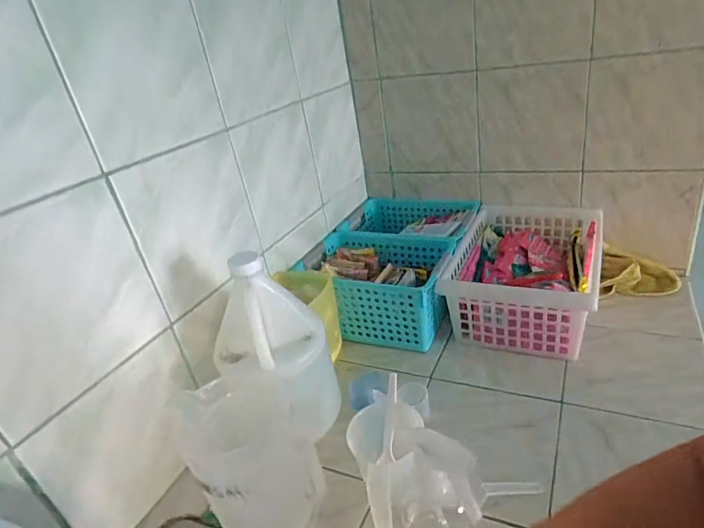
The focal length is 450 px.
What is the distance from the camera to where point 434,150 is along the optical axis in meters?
0.910

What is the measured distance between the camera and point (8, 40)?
41.5 cm

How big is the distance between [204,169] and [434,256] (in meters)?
0.437

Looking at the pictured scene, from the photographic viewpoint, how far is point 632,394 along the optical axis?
0.616 metres

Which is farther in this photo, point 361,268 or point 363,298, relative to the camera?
point 361,268

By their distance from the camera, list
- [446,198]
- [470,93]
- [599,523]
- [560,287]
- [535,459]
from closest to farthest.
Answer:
[599,523] → [535,459] → [560,287] → [470,93] → [446,198]

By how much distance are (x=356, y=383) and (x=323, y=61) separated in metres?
0.565

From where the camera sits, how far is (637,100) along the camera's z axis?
716 mm

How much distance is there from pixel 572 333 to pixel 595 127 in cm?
44.6

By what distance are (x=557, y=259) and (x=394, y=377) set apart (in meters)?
0.484

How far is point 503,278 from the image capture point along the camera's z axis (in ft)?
2.677

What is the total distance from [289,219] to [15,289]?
432mm

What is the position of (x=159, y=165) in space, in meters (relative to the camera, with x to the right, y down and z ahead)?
(-0.225, -0.116, 0.558)

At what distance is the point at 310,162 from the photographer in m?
0.866

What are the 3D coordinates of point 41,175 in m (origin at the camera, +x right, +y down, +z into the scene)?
(-0.298, -0.085, 0.466)

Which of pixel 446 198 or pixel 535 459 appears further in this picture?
pixel 446 198

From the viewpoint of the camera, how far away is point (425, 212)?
101.7cm

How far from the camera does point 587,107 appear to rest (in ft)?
2.738

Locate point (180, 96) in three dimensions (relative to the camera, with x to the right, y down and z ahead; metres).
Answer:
(-0.232, -0.228, 0.641)

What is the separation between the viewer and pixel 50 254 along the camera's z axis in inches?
19.19

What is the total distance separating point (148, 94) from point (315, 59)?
302 mm

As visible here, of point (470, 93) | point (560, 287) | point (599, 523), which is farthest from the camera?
point (470, 93)

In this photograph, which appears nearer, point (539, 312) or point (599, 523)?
point (599, 523)
